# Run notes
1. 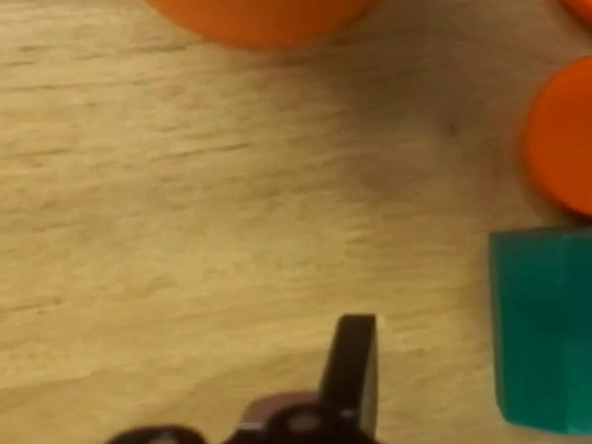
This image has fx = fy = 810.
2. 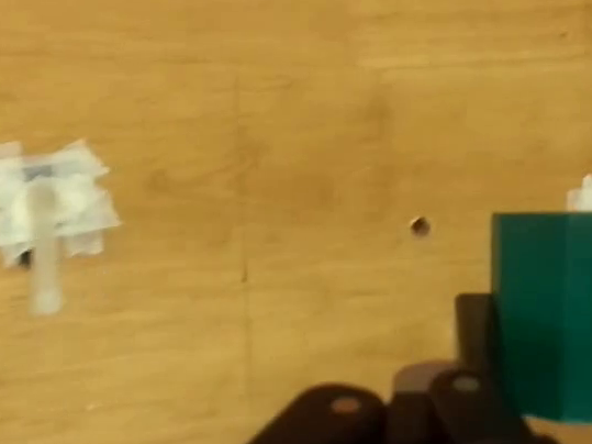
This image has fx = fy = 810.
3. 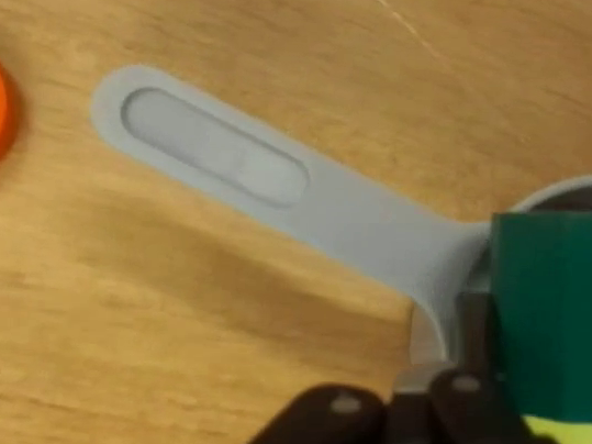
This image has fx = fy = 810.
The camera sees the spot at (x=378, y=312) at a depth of 23.3 cm.
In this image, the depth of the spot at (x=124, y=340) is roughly 22.4 cm.
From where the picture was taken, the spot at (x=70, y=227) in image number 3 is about 22.5 cm away.
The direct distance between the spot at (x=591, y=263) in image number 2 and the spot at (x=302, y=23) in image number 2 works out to 22.0 cm.
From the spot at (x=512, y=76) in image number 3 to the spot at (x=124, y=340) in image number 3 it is 13.6 cm.
